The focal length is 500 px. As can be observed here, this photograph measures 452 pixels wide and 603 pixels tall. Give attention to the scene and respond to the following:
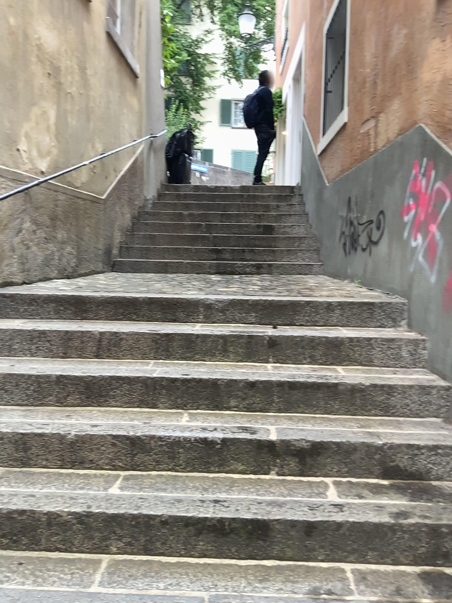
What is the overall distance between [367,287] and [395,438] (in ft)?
5.27

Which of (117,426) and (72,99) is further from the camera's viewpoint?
(72,99)

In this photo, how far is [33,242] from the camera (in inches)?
140

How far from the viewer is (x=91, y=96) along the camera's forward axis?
15.6 ft

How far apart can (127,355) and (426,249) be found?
1713 millimetres

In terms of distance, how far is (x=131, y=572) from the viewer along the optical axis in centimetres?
163

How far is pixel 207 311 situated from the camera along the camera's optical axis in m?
2.88

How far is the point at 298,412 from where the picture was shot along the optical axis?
2236mm

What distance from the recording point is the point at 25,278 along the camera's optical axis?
3.48m

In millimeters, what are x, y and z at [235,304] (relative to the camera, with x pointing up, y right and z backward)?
(-53, 61, -2939)

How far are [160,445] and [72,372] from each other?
60cm

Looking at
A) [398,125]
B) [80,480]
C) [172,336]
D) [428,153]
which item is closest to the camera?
[80,480]

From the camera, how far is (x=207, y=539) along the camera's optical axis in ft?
5.69

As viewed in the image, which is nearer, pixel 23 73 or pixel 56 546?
pixel 56 546

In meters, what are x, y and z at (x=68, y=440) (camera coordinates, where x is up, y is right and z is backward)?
(-0.60, -0.64, -2.05)

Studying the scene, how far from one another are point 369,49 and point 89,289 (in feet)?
8.36

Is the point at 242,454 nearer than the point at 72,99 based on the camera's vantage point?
Yes

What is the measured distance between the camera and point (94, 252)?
480 centimetres

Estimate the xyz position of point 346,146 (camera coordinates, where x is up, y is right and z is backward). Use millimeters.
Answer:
(1215, 988, -4086)

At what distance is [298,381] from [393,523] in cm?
77

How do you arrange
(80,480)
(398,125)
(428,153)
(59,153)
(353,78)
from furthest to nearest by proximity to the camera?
(59,153) → (353,78) → (398,125) → (428,153) → (80,480)

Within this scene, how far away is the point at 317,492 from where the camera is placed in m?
1.87

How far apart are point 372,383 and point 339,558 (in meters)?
0.85
